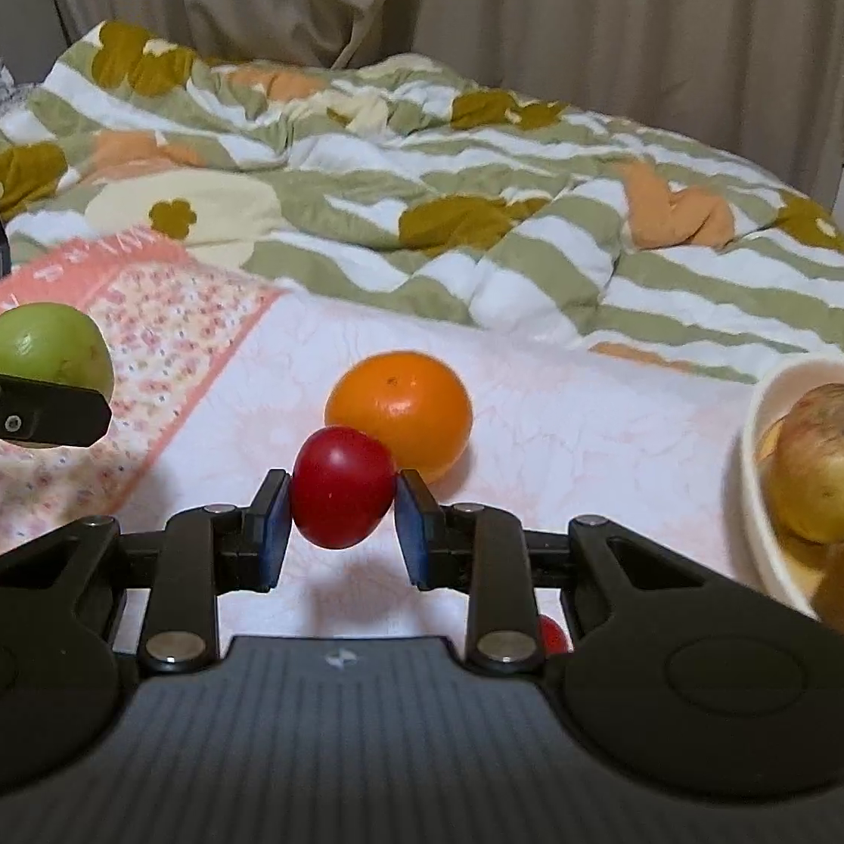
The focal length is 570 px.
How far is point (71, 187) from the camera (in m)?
0.839
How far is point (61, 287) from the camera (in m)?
0.339
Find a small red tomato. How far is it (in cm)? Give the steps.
Location: (341, 493)
Edges: (336, 548), (349, 429)
Span in the image = √((349 - 336)² + (548 - 429)²) = 120 px
True span ≈ 3.0 cm
Depth = focal length · true span / span in the image = 570 · 3.0 / 120 = 14.2 cm
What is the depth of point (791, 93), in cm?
90.0
